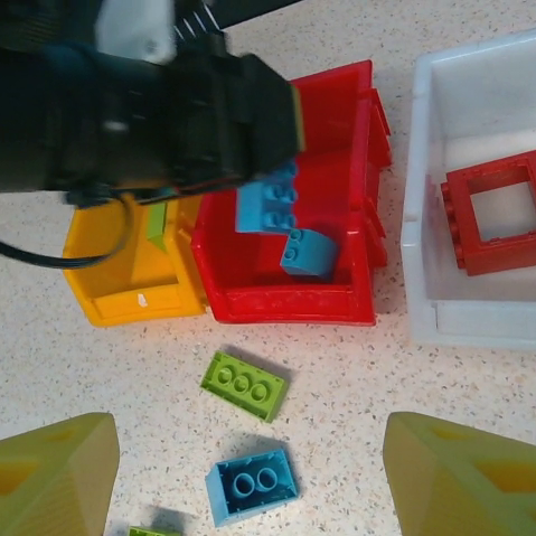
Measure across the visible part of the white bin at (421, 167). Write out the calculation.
True size ~ 18.5 cm
Edge pixels: (500, 38), (500, 347)
Size in the image = 347 - 38 = 309 px
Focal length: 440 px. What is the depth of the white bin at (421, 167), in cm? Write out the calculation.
Depth = focal length * true size / size in the image = 440 * 18.5 / 309 = 26.3 cm
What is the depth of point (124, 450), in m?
0.36
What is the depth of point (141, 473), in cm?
34.2
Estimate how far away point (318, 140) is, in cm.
37.9
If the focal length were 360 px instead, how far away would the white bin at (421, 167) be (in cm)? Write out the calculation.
Depth = focal length * true size / size in the image = 360 * 18.5 / 309 = 21.6 cm
